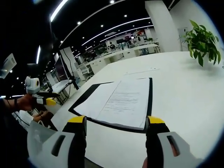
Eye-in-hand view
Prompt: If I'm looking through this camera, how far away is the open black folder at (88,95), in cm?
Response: 49.6 cm.

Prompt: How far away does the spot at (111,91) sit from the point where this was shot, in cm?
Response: Depth: 42.3 cm.

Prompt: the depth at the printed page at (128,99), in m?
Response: Roughly 0.307 m from the viewpoint.

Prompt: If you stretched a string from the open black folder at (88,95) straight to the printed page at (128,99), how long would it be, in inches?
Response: It's about 12.2 in.

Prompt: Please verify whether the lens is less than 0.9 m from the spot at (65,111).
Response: Yes.

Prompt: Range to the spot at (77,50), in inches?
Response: It's 184.6 in away.

